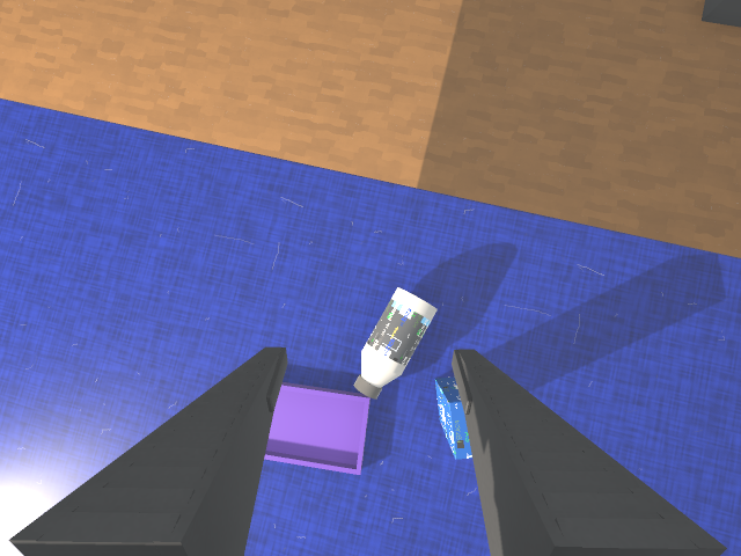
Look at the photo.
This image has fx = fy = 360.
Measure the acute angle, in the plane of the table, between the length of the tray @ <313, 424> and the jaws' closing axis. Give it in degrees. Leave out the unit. 7
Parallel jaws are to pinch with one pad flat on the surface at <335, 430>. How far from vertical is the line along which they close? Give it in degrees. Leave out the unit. 0
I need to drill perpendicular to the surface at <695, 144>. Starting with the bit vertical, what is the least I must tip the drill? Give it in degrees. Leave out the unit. 0
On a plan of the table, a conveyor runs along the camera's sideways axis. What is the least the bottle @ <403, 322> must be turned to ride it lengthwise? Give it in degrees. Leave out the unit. 60
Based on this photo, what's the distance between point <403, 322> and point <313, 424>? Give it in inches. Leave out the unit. 6.6
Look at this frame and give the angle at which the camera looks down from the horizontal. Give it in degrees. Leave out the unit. 83
